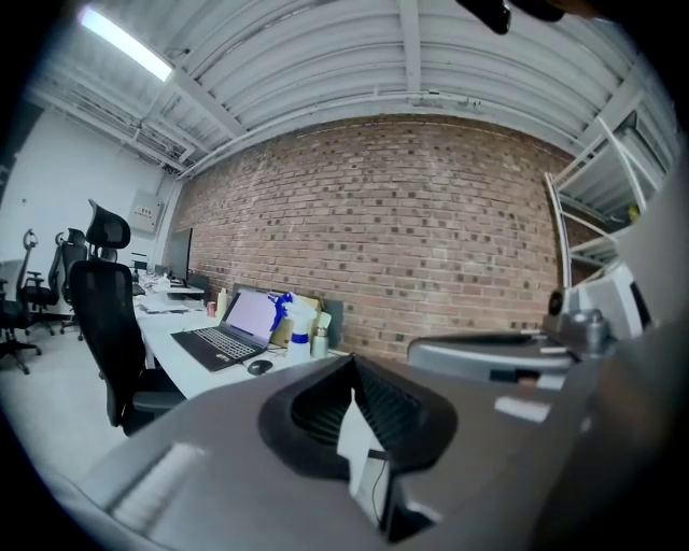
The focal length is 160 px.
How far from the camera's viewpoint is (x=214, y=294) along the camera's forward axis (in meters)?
1.120

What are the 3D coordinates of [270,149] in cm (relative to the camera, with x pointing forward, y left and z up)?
(118.9, 69.6, 116.2)

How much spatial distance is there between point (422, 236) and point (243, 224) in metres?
1.267

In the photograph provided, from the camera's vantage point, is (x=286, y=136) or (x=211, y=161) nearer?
(x=286, y=136)

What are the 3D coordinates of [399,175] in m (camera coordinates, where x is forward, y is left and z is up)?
(0.874, -0.323, 0.607)

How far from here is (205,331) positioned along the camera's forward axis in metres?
0.575

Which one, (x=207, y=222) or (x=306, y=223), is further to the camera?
(x=207, y=222)

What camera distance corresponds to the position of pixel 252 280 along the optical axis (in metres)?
1.027

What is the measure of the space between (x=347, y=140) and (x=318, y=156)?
24.9 centimetres

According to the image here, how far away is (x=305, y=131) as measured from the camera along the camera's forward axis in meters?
1.118

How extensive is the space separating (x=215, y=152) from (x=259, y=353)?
6.947 ft

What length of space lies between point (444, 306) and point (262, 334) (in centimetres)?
85.5

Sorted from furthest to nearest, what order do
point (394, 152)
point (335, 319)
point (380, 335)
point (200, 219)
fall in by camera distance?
point (200, 219)
point (394, 152)
point (380, 335)
point (335, 319)

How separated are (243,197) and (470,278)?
1724mm

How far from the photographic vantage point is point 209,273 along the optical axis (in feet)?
3.833

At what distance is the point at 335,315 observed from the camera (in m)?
0.716

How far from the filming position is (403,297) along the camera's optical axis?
0.791 metres

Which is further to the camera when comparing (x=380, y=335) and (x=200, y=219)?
(x=200, y=219)

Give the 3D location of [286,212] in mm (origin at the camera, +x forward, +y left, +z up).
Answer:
(1029, 407, 429)

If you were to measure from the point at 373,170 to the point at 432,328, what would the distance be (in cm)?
98.5

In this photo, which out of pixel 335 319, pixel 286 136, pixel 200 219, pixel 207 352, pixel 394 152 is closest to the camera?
pixel 207 352

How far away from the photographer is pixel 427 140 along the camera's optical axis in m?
0.857

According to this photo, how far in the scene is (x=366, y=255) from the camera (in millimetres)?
863
